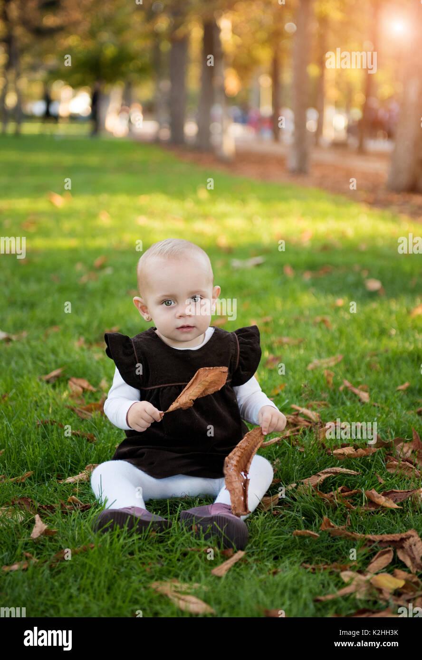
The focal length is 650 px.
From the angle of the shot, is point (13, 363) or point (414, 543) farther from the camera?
point (13, 363)

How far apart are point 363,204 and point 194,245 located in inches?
359

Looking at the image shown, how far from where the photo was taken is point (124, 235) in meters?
8.22

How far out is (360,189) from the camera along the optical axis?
13.6 metres

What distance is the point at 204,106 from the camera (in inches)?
930

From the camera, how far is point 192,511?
252 centimetres

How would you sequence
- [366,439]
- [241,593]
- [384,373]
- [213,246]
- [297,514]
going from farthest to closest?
[213,246], [384,373], [366,439], [297,514], [241,593]

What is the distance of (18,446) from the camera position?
3.08 m

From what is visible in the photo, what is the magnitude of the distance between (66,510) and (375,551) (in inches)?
48.0

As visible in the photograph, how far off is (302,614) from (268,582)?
0.16 metres

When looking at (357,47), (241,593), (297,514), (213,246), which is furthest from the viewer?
(357,47)

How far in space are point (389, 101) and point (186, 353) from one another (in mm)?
55491

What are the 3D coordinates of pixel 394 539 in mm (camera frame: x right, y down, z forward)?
(684, 782, 2424)

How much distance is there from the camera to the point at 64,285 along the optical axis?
20.0 feet

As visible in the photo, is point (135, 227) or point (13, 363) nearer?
point (13, 363)

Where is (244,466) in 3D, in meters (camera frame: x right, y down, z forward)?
(0.13, 0.54, 2.54)

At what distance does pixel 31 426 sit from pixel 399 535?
1.82 m

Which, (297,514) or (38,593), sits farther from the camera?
(297,514)

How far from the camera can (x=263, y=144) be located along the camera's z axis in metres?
35.2

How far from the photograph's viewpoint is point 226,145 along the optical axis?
67.7 feet

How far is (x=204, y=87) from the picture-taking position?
23.5m

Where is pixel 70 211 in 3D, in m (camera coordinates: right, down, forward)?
(-2.19, -1.85, 10.12)
